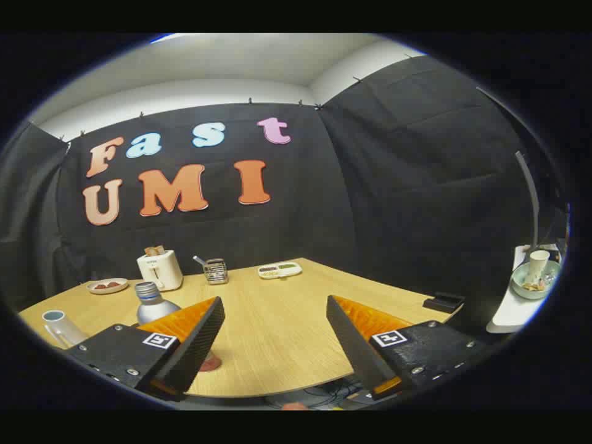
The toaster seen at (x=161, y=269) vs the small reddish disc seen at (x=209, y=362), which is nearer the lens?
The small reddish disc is the nearer one.

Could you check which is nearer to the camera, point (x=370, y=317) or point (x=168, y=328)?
It's point (x=168, y=328).

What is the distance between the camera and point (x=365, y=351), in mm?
That's 66 millimetres.

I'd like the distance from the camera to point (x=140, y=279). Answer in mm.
Looks like 747 millimetres.

